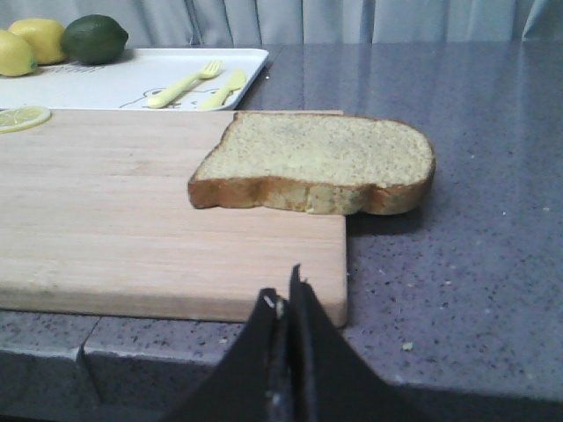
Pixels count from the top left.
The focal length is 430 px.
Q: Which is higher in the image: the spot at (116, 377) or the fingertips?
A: In the image, the fingertips appear higher than the spot at (116, 377).
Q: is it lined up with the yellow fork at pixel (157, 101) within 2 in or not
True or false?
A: false
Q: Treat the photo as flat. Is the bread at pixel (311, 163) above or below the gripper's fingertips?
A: In the photo, the bread at pixel (311, 163) is above the gripper's fingertips.
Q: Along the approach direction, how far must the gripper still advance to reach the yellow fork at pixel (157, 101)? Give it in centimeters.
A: About 36.5 cm.
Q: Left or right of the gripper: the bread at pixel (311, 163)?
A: It's right for the bread at pixel (311, 163).
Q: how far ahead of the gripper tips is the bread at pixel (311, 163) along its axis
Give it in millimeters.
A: 156 mm.
